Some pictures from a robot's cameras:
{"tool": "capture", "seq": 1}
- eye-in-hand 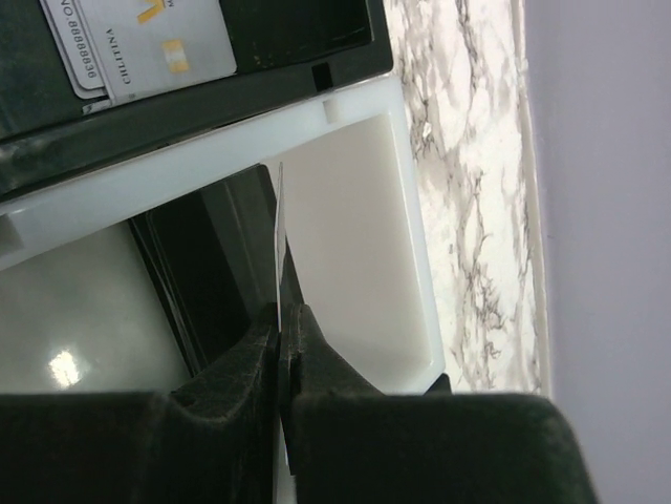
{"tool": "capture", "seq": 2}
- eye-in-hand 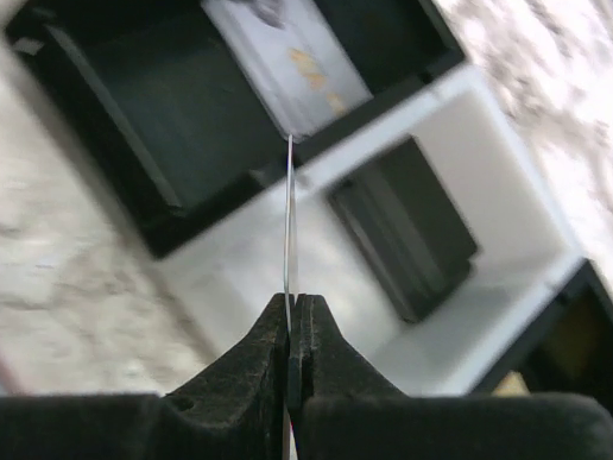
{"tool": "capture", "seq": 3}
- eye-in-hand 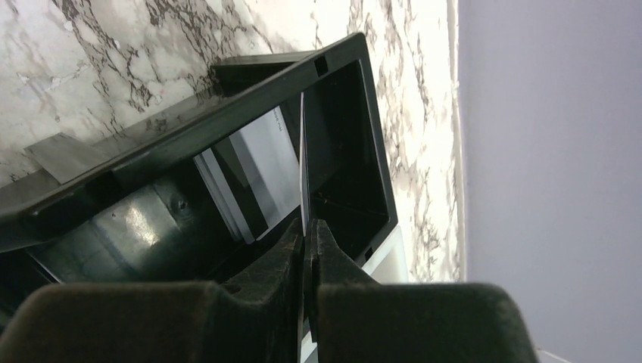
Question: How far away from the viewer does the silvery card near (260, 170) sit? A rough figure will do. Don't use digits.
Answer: eight inches

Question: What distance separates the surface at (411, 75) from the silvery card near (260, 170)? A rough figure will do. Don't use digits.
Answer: eight inches

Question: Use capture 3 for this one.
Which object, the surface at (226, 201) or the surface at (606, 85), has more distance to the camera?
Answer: the surface at (606, 85)

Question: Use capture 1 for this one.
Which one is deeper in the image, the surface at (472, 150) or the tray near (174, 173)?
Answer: the surface at (472, 150)

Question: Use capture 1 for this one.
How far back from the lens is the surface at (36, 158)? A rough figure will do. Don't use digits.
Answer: three inches

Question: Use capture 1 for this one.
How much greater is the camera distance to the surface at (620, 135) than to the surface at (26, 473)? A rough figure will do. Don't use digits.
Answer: fifteen inches

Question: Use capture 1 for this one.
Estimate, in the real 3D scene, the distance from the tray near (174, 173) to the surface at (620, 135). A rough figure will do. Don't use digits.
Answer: sixteen inches

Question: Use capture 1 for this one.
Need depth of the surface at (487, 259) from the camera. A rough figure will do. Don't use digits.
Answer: fifteen inches

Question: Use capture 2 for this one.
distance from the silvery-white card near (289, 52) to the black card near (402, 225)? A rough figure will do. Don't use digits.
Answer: five inches

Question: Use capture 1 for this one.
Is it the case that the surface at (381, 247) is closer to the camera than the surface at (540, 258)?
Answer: yes

